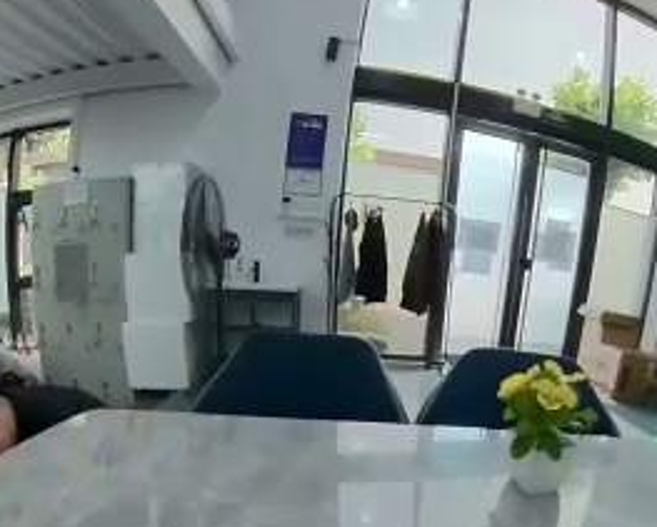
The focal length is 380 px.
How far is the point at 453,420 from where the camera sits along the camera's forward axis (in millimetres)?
653

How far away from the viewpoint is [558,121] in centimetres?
328.2

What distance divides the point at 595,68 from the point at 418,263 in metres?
2.951

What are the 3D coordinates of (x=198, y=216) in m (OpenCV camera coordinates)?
(-0.734, -0.281, 2.286)

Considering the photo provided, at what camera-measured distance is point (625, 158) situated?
128.25 inches

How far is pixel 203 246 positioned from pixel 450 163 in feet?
7.268

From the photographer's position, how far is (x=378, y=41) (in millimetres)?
3364

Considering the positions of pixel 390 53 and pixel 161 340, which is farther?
pixel 390 53

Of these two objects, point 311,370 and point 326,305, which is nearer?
point 311,370

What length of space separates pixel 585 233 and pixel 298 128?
2859mm

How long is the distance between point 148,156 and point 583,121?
387.5 centimetres

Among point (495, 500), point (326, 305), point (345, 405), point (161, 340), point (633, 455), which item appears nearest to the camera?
point (495, 500)

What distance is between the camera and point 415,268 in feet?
9.646

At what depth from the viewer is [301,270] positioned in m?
3.128

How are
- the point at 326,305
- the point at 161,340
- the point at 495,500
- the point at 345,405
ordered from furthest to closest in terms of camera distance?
the point at 326,305
the point at 161,340
the point at 345,405
the point at 495,500

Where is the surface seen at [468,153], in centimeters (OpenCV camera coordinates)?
(121.5, -106.2, 340.2)

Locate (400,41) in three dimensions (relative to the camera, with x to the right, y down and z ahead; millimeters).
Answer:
(529, -2022, 3363)

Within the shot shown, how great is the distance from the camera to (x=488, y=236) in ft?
11.130

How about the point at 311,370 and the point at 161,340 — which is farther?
the point at 161,340

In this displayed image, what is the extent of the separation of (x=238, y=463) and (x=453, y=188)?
3.311 meters

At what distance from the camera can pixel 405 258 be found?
312.6 centimetres

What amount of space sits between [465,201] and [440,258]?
0.802 metres

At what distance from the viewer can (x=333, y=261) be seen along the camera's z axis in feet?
10.013
